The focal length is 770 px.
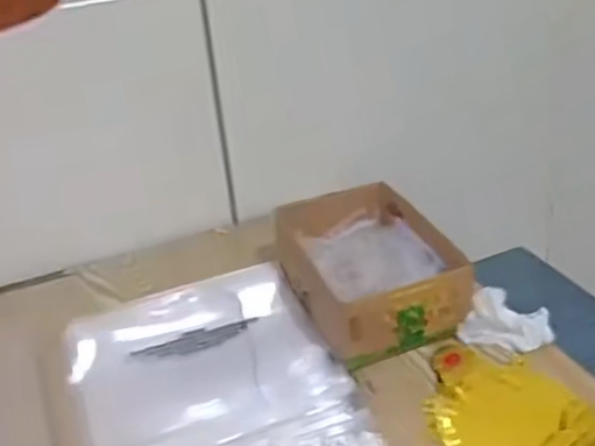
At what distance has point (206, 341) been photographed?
2.238 ft

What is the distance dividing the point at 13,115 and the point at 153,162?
14.3cm

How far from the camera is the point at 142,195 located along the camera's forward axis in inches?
32.63

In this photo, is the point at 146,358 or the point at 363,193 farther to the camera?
the point at 363,193

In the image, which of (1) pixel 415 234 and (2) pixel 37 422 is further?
(1) pixel 415 234

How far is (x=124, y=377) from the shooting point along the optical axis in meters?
0.644

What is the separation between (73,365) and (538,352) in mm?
387

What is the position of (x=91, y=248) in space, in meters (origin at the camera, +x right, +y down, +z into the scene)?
(-0.216, 0.027, 0.825)

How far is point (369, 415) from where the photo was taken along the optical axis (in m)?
0.594

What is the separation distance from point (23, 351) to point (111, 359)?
0.073m

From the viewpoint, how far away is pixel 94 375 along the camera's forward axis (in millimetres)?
644

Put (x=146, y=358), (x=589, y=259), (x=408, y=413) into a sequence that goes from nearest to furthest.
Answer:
(x=408, y=413), (x=146, y=358), (x=589, y=259)

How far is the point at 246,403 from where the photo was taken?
61.1 cm

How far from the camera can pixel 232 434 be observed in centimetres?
58.6

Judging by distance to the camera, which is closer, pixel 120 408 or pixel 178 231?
pixel 120 408

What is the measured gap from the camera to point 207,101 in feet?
2.708

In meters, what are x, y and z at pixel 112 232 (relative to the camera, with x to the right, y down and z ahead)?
(-0.196, 0.010, 0.828)

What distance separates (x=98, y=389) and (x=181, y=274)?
17.9cm

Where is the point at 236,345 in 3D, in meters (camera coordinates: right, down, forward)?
(-0.052, 0.107, 0.674)

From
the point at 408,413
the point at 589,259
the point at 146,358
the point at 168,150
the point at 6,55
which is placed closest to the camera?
the point at 408,413

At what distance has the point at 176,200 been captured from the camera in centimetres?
84.6

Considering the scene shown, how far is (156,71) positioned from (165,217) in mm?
158

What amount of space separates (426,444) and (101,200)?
0.433m
